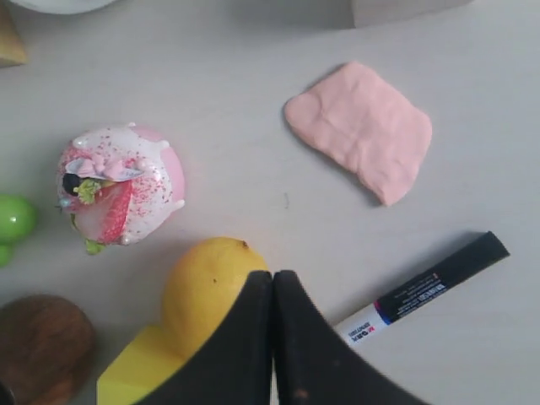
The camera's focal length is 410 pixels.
From the camera's perspective on the wrist, up or down to point at the clay seen at (353,117)? Answer in JSON.
Answer:
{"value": "up"}
Sideways distance, fingertips to the clay seen at (353,117)? Measure in inches. Answer in JSON. Use signs: + is right.
Answer:
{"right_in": 1.8}
how far forward must the claw go to be level with the clay seen at (353,117)
Measure in inches. Answer in JSON.
Answer:
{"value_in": 4.9}
